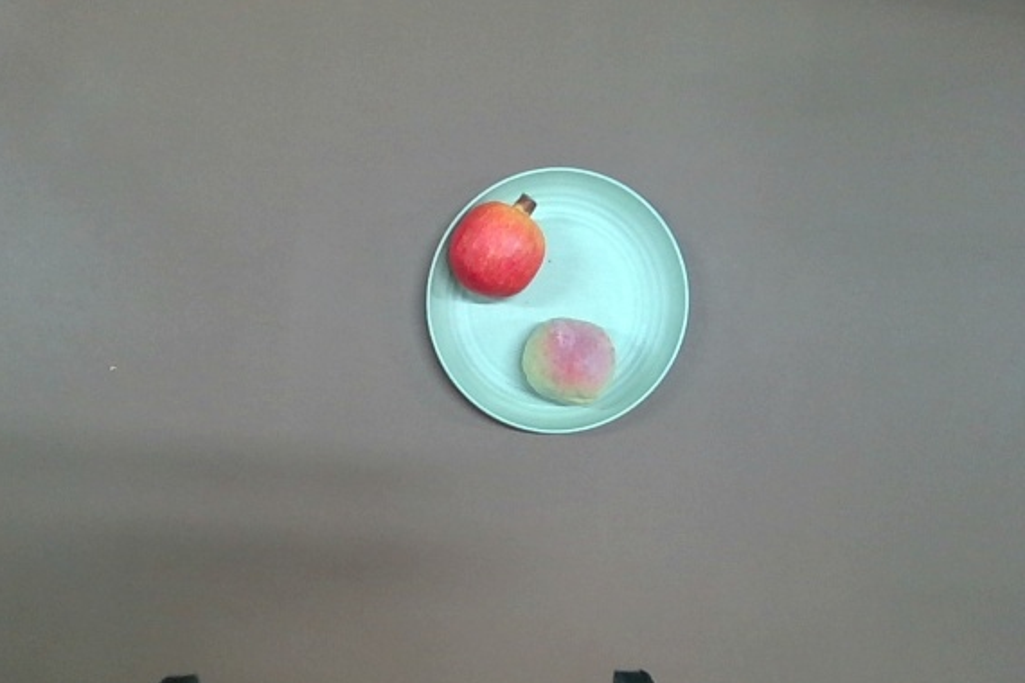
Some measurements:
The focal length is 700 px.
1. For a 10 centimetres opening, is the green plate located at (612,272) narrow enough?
no
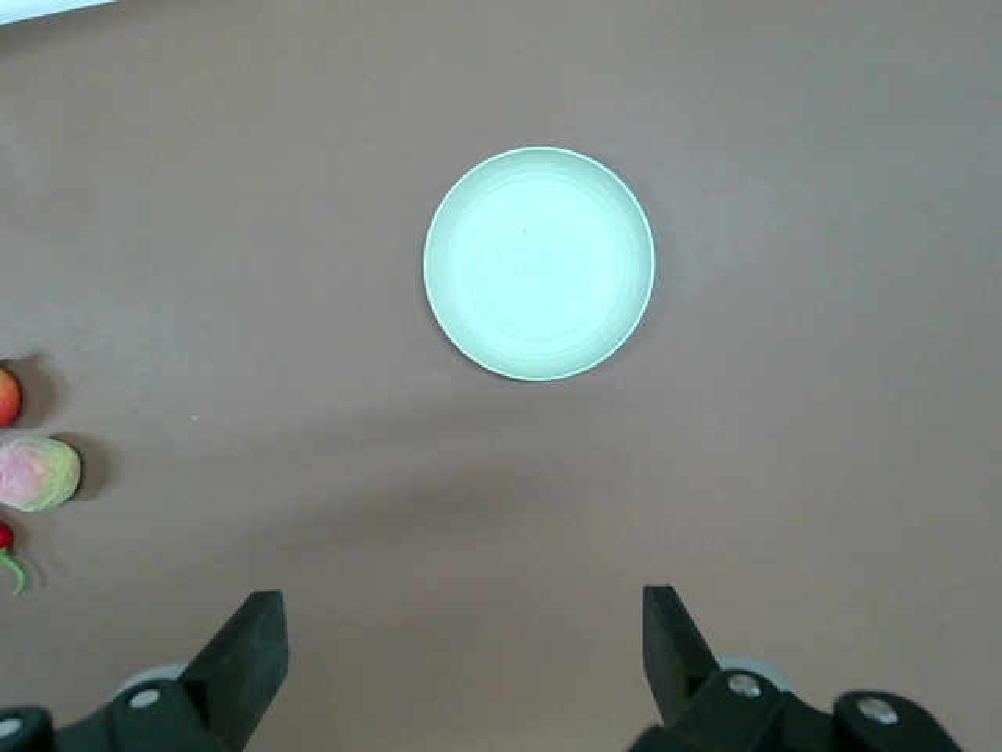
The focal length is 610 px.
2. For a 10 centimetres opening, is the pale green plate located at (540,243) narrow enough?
no
